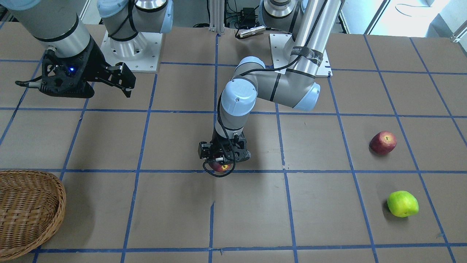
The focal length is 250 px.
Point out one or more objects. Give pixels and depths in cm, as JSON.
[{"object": "red yellow apple", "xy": [383, 142], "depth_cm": 86.8}, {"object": "green apple", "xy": [401, 204], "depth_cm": 75.8}, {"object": "aluminium frame post", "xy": [216, 7], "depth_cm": 108.8}, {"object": "wicker basket", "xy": [32, 203], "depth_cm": 75.5}, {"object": "silver connector plug", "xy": [253, 30], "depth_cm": 118.7}]
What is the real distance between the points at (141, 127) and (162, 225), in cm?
36.2
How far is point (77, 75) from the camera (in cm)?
43.3
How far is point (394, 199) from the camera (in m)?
0.78
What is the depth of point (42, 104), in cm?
95.0
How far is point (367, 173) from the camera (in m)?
0.87
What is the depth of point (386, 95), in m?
1.05
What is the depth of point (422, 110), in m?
1.02
